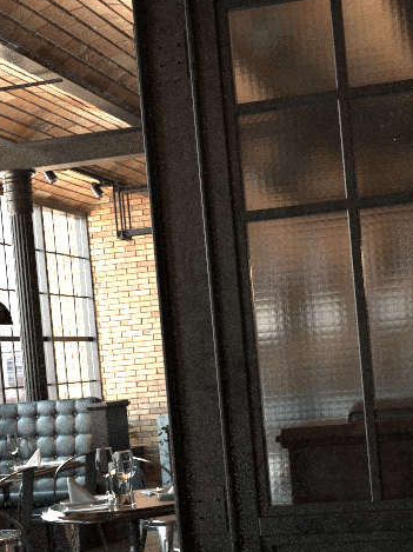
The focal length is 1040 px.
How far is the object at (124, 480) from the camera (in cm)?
484.1
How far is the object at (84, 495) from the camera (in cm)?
498.1
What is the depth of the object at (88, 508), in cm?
477.6
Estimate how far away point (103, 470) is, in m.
5.115
